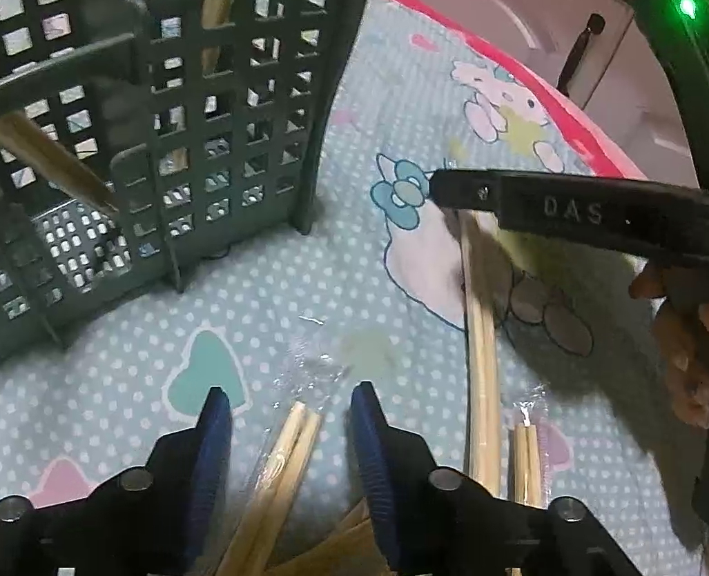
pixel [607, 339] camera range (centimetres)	18.6
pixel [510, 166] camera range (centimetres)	23.8
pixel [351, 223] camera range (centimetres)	18.2
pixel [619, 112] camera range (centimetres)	38.6
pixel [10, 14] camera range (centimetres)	8.3
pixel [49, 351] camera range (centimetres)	11.9
